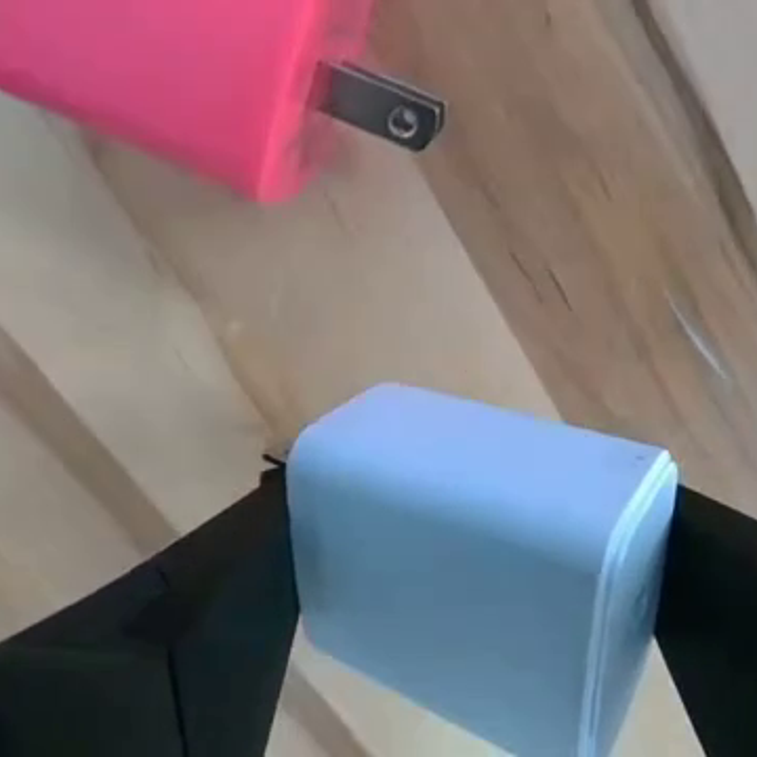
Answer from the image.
Panning a tight window horizontally from the pink cube near (171, 87) toward the white cube near (463, 556): is that a pan to the right or left? Format: JSON -> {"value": "right"}
After a horizontal flip of the image, would the pink cube near (171, 87) sit on the left side of the white cube near (463, 556)? Format: JSON -> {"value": "no"}
